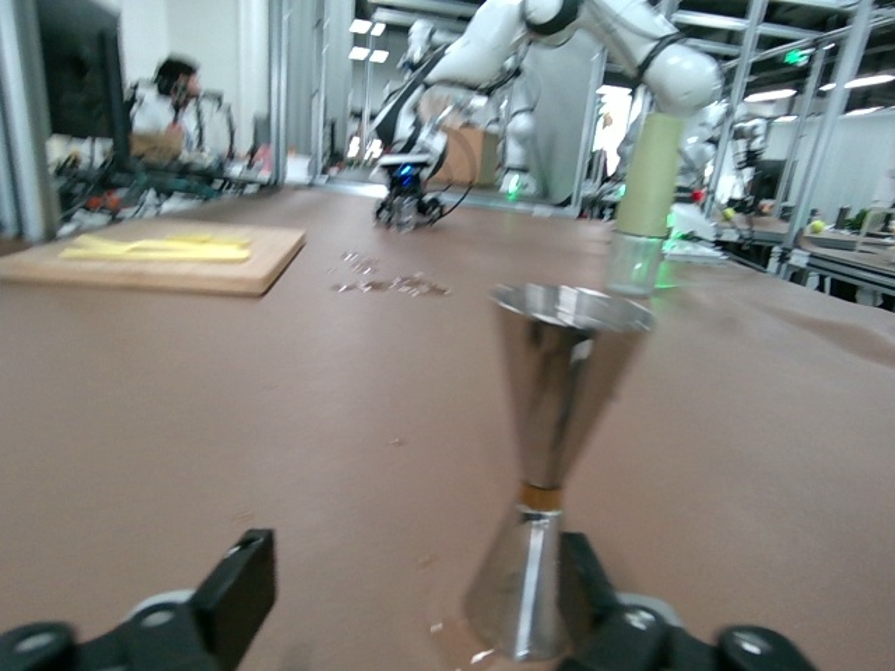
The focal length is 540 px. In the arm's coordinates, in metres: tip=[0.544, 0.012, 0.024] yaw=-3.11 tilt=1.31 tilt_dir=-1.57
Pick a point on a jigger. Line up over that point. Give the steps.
Jigger: at (560, 463)
Going straight down, the gripper lands at: (410, 640)
Offset right in the image ≈ 0.047 m
Offset up in the image ≈ 0.028 m
Image right, in the arm's axes = (cos(yaw), sin(yaw)) = (cos(-3.11), sin(-3.11)) = (-1.000, -0.032)
Image up, in the arm's axes = (-sin(yaw), cos(yaw)) = (0.032, -1.000)
Move = offset right · image right + offset up · image up = 0.047 · (-1.000, -0.032) + 0.028 · (0.032, -1.000) = (-0.046, -0.030) m
New position = tip + move = (0.544, 0.012) + (-0.046, -0.030) = (0.498, -0.018) m
Length of the move = √((-0.046)² + (-0.030)²) = 0.055 m
Lined up before the move (within 0.02 m)? 0.055 ≥ 0.02, so no
